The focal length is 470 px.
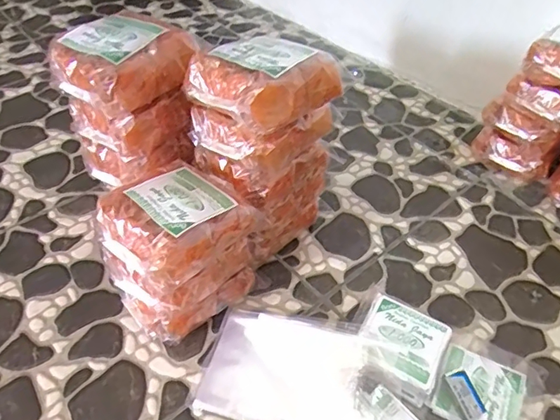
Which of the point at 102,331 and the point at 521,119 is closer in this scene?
the point at 102,331

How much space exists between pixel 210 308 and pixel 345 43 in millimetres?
755

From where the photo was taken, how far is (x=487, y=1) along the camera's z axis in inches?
34.80

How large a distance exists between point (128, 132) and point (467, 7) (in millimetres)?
708

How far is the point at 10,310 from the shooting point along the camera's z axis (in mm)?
616

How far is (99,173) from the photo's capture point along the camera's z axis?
61.5 centimetres

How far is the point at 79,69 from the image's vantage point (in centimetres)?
50.5

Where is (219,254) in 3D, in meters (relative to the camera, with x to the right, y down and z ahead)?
(-0.071, 0.053, 0.559)

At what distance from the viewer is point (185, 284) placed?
1.740 feet

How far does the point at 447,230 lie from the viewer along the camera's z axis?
741mm

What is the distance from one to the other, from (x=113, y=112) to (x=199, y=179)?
0.12 metres

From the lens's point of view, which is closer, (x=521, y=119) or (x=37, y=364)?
(x=37, y=364)

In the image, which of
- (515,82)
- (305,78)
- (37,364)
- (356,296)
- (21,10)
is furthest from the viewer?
(21,10)

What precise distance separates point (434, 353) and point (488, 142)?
421 mm

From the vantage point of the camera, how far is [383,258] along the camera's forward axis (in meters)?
0.70

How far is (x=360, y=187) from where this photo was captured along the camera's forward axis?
804mm

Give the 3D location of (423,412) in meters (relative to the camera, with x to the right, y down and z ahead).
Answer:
(0.168, 0.237, 0.554)

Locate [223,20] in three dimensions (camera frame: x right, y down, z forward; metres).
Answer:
(-0.138, -0.461, 1.150)

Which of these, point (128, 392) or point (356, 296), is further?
point (356, 296)

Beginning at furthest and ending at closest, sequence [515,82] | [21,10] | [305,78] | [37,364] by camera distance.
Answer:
[21,10] > [515,82] > [37,364] > [305,78]

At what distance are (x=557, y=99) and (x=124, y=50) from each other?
0.61m

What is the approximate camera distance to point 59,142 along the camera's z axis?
83.1cm

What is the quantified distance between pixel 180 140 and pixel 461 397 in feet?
1.51
